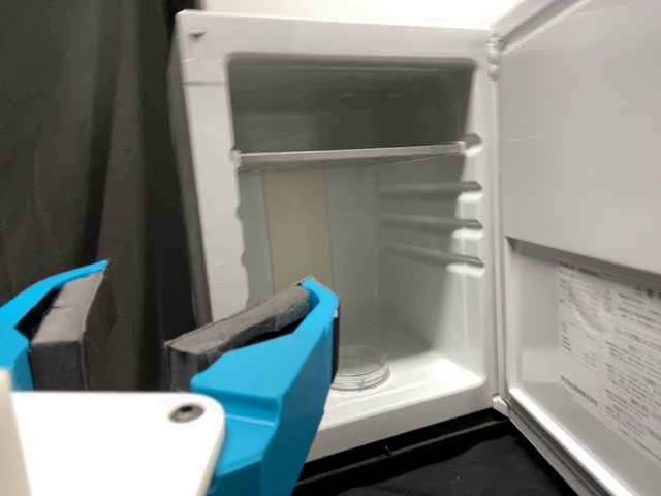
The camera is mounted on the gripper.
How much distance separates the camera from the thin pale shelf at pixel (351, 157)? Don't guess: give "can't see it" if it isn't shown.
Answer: 0.390 meters
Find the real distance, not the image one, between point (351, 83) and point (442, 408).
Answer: 0.319 meters
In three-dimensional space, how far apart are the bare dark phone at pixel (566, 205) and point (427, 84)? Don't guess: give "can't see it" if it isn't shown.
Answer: can't see it
